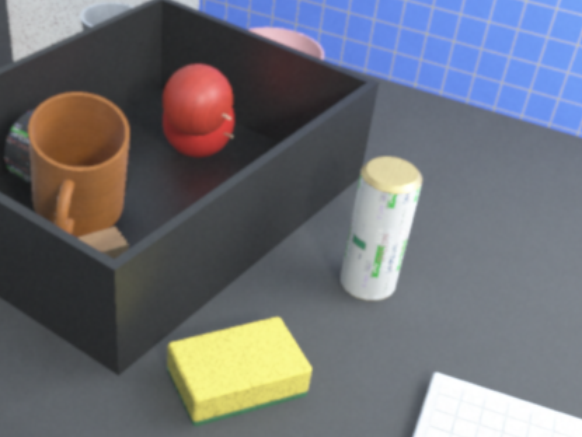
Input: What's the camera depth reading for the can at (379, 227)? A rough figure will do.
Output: Approx. 31 in.
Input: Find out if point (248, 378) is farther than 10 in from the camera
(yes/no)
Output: Yes.
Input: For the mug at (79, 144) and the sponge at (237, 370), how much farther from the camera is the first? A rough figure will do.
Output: Approx. 4 in.
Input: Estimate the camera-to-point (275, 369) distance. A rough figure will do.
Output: Approx. 28 in.
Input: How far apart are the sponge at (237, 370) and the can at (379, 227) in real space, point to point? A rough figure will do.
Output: Approx. 7 in.
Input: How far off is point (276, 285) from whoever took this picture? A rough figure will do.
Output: Approx. 33 in.
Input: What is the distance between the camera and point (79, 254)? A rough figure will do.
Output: Approx. 27 in.
